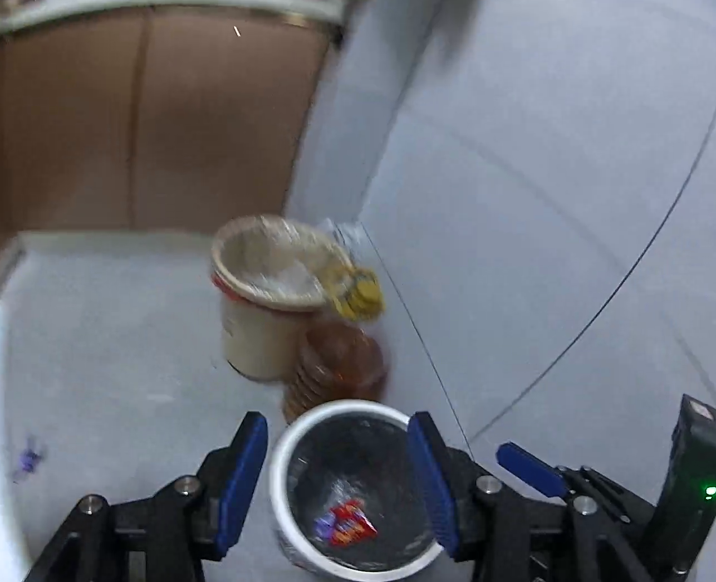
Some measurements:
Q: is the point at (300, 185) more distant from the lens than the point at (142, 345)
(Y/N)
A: Y
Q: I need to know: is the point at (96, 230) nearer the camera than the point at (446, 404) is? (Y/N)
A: N
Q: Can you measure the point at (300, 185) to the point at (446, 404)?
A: 623 mm
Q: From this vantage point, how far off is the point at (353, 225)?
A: 838 mm
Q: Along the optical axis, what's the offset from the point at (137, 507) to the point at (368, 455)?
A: 438 mm
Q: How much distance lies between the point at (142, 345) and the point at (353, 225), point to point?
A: 594 mm
